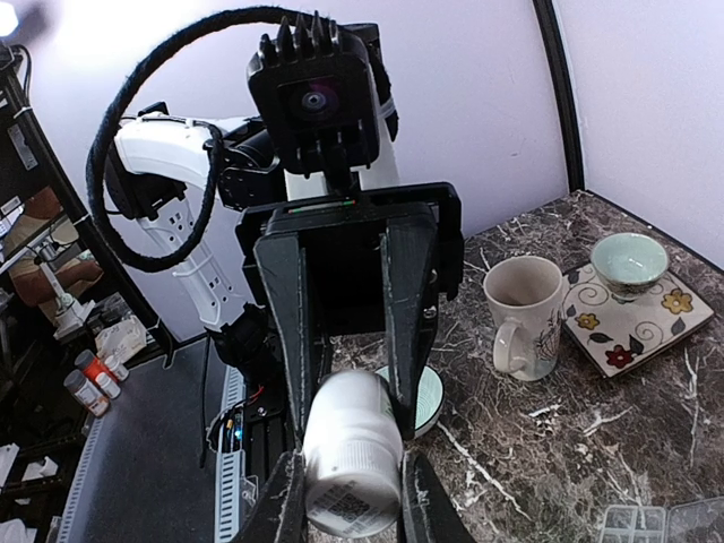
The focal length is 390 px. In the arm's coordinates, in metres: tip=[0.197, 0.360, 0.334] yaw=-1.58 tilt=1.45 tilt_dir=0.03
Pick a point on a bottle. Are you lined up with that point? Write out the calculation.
Bottle: pixel (353, 440)
Spot straight below the gripper: (353, 469)
Error right in the image ≈ 0.004 m
Error up in the image ≈ 0.002 m
Image right, in the arm's axes = (cos(yaw), sin(yaw)) = (cos(-1.58), sin(-1.58)) = (-0.009, -1.000)
Image up, in the arm's axes = (-sin(yaw), cos(yaw)) = (1.000, -0.009)
Move = error right * image right + error up * image up = 0.004 * (-0.009, -1.000) + 0.002 * (1.000, -0.009) = (0.002, -0.004) m
Goal = tip + move = (0.197, 0.360) + (0.002, -0.004) = (0.199, 0.356) m
Length of the move = sqrt(0.002^2 + (-0.004)^2) = 0.004 m
Lined up (within 0.02 m)? 0.004 < 0.02, so yes
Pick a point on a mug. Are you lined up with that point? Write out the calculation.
Mug: pixel (524, 285)
Spot straight below the gripper: (353, 469)
Error right in the image ≈ 0.146 m
Error up in the image ≈ 0.308 m
Image right, in the arm's axes = (cos(yaw), sin(yaw)) = (cos(-1.58), sin(-1.58)) = (-0.009, -1.000)
Image up, in the arm's axes = (-sin(yaw), cos(yaw)) = (1.000, -0.009)
Move = error right * image right + error up * image up = 0.146 * (-0.009, -1.000) + 0.308 * (1.000, -0.009) = (0.307, -0.149) m
Goal = tip + move = (0.197, 0.360) + (0.307, -0.149) = (0.504, 0.211) m
Length of the move = sqrt(0.307^2 + (-0.149)^2) = 0.341 m
Lined up (within 0.02 m)? 0.341 >= 0.02, so no
